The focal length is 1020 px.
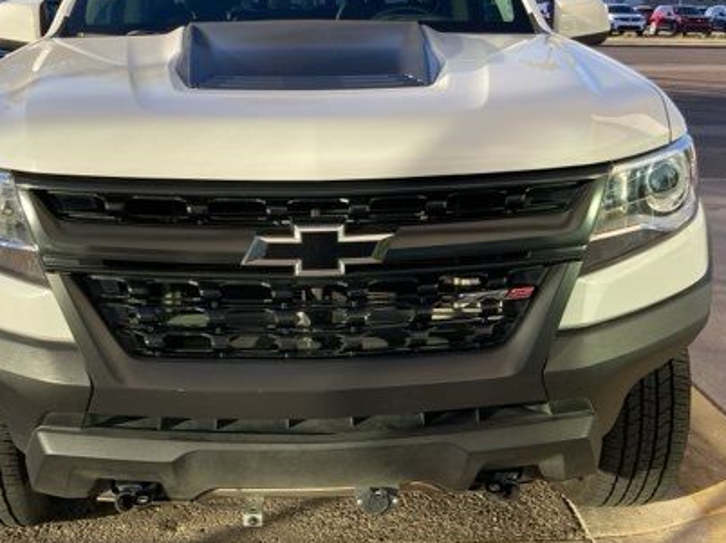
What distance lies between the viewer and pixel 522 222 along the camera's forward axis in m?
2.27

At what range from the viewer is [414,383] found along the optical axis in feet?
7.30

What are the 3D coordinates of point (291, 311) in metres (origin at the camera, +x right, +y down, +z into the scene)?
(-0.16, 0.09, 2.22)

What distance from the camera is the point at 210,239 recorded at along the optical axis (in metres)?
2.17

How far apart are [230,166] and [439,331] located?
59cm

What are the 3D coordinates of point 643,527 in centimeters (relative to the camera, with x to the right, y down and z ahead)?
(87, 79, 317)

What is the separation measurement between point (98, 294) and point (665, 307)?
132 centimetres

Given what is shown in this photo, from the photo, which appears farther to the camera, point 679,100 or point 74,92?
point 679,100

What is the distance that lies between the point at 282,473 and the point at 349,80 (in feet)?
3.23

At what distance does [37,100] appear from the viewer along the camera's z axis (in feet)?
7.82

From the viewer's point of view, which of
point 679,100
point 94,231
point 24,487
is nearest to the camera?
point 94,231

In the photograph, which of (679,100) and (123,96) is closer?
(123,96)

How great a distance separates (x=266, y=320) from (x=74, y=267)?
1.41ft

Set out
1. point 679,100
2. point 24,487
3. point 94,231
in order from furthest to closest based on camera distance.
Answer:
1. point 679,100
2. point 24,487
3. point 94,231

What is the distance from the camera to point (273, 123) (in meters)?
2.21

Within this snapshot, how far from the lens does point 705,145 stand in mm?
10681

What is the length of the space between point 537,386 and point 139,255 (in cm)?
92

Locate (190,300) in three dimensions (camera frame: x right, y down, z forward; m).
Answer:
(-0.38, 0.06, 2.22)

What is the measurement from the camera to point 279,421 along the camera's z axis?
2.25 meters

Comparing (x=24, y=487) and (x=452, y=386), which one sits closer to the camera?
(x=452, y=386)

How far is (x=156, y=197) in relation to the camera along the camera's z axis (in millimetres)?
2172

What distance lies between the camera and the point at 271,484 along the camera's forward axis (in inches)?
90.8

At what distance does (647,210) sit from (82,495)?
151cm
